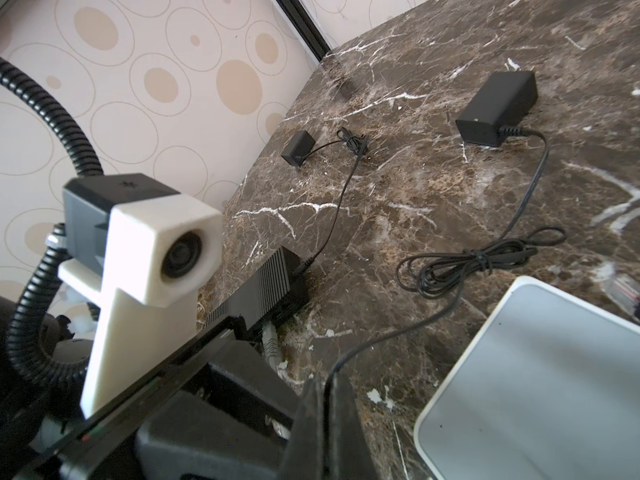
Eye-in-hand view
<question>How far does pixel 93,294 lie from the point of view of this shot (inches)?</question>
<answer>About 3.8 in.</answer>
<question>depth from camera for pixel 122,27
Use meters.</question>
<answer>About 0.491 m.</answer>
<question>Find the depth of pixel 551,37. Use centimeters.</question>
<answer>About 22.8 cm.</answer>
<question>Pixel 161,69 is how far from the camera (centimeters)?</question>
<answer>About 53.3 cm.</answer>
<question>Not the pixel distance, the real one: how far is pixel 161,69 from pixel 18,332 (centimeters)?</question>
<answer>About 57.3 cm.</answer>
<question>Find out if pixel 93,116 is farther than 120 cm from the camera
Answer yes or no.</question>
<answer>No.</answer>
